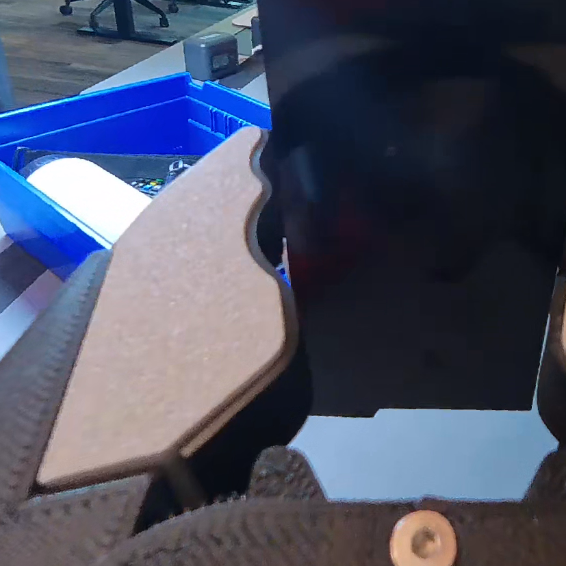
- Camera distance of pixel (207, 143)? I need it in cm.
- 61.7cm
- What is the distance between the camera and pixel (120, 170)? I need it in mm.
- 565mm
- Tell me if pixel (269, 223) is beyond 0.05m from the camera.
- yep
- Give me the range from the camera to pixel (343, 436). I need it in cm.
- 37.5cm
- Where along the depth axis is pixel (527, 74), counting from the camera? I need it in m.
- 0.096m
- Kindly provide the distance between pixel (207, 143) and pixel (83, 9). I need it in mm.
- 3817mm
